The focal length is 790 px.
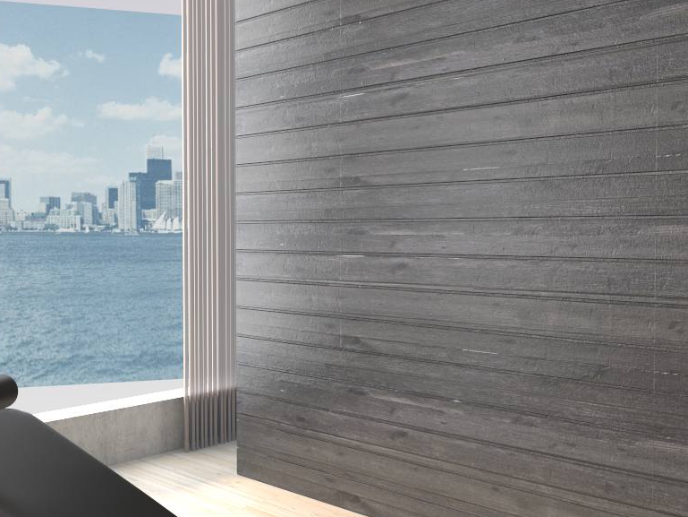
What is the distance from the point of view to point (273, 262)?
11.1ft

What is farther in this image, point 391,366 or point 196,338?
point 196,338

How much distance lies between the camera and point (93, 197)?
102ft

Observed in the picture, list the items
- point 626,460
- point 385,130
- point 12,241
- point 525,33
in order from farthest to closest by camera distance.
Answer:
point 12,241 → point 385,130 → point 525,33 → point 626,460

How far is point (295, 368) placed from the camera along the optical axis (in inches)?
130

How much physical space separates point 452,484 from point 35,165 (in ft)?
100

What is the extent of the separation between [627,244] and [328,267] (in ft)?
4.02

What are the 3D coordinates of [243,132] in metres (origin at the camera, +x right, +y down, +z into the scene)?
(-0.44, -0.56, 3.50)

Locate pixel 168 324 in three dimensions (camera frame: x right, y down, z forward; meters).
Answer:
(-7.10, 2.68, 32.18)

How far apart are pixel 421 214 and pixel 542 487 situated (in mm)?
1005

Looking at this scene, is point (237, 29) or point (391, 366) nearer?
point (391, 366)

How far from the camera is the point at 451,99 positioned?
9.00 ft

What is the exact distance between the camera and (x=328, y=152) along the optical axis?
3.15 meters

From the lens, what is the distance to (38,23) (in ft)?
99.6

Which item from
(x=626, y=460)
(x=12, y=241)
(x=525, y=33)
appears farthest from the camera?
(x=12, y=241)

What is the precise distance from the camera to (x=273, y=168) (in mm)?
3373

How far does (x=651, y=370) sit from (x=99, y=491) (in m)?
1.54

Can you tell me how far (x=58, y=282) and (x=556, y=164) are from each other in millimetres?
30782

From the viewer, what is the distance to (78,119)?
3090cm

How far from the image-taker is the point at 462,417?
274 cm

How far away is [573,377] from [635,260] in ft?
1.36

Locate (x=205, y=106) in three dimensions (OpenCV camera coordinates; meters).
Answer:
(-0.69, -0.76, 3.97)

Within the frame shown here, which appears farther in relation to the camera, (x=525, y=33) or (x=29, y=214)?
(x=29, y=214)
